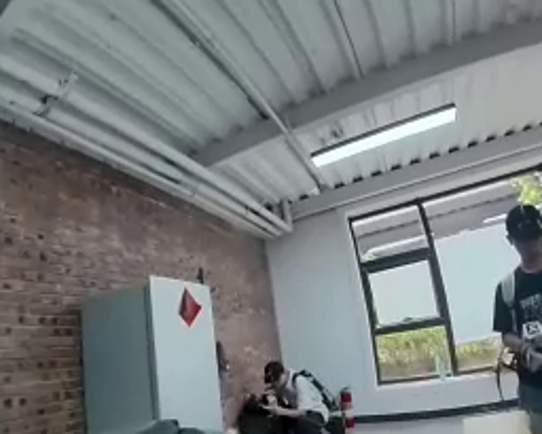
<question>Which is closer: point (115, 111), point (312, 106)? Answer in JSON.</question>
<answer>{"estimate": "point (115, 111)"}</answer>
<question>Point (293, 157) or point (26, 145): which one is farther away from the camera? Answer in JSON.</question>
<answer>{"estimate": "point (293, 157)"}</answer>
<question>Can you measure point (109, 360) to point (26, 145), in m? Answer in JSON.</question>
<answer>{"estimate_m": 1.31}</answer>
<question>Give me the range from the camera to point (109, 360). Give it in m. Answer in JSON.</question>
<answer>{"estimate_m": 1.29}</answer>
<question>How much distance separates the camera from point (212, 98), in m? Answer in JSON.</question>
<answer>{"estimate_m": 2.30}</answer>
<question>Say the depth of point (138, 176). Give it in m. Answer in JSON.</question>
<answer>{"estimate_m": 2.35}</answer>
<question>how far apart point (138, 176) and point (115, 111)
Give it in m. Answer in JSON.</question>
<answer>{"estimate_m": 0.54}</answer>
